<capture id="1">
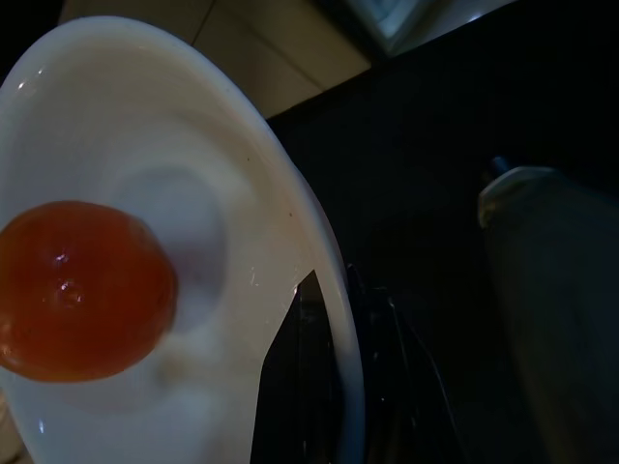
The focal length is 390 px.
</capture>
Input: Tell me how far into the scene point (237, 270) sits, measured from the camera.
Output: 0.136 m.
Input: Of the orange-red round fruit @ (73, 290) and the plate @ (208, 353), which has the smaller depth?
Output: The orange-red round fruit.
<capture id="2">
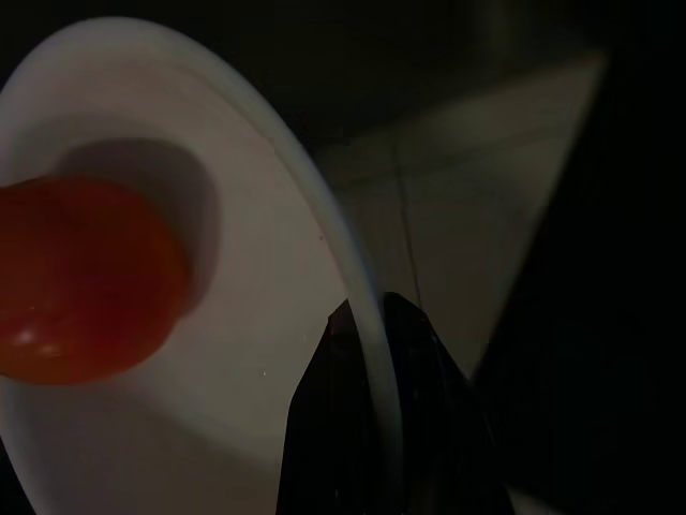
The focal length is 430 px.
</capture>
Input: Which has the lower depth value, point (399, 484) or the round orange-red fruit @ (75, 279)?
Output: Point (399, 484).
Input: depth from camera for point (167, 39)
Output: 0.083 m.
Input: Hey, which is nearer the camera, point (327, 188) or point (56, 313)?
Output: Point (327, 188).
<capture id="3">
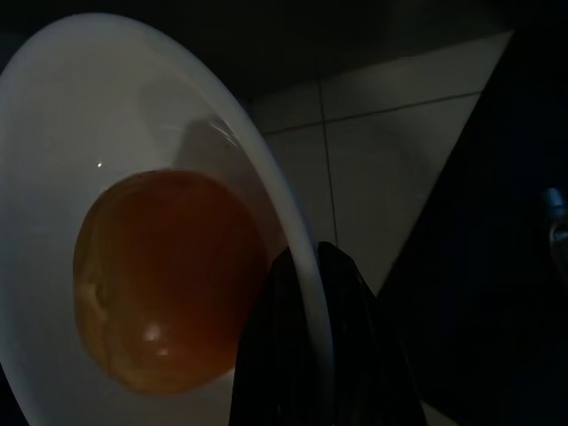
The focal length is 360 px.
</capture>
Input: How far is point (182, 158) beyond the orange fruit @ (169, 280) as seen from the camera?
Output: 0.042 m.
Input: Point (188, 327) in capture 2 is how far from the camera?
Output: 0.143 m.
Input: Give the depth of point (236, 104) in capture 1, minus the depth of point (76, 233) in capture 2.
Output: -0.035 m.
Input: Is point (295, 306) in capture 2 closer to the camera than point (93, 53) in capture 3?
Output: No.
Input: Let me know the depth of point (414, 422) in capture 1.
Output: 0.064 m.
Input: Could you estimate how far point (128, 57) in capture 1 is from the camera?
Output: 0.099 m.
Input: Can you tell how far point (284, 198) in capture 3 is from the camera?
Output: 0.071 m.
